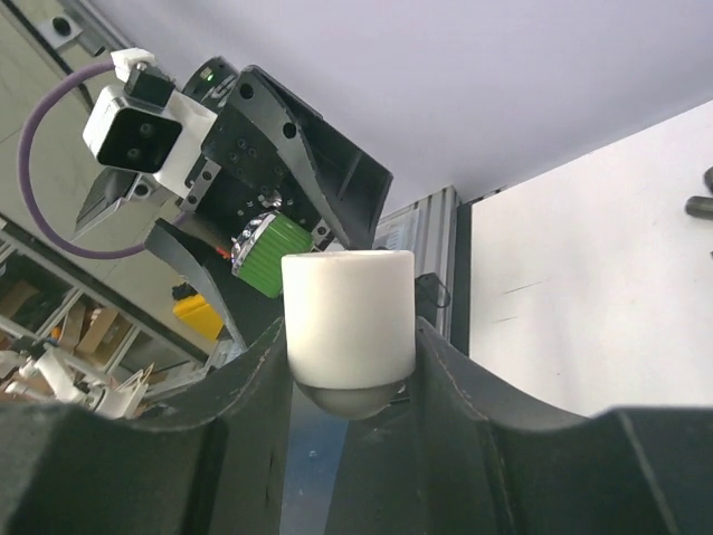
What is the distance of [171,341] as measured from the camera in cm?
250.6

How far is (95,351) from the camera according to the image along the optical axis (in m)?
2.275

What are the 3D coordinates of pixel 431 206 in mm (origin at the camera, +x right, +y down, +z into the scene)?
(133, -108, 771)

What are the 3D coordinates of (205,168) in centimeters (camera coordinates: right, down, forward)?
(-9.1, -6.0, 26.3)

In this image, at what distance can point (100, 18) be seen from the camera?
0.683 m

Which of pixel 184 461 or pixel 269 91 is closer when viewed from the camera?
pixel 184 461

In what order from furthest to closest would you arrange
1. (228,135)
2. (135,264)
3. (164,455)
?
1. (135,264)
2. (228,135)
3. (164,455)

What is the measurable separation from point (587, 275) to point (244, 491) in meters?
0.481

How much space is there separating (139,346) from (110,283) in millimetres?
413

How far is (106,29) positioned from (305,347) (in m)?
0.799

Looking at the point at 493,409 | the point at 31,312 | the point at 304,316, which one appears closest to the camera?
the point at 493,409

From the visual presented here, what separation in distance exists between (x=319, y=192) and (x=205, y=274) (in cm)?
9.3

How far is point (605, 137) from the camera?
649 millimetres

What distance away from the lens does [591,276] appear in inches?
18.39

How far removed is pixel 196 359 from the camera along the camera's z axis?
2567 mm

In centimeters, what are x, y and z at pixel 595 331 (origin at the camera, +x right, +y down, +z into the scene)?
(23.5, 6.3, 42.5)

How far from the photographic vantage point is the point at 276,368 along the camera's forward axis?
10.9cm

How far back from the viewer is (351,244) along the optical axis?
0.636 ft

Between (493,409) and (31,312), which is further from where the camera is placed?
(31,312)

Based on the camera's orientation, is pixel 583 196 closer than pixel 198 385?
No

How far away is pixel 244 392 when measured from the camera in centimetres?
8.4

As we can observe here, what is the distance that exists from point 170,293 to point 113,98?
246.9 cm

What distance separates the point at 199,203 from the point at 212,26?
20.17 inches
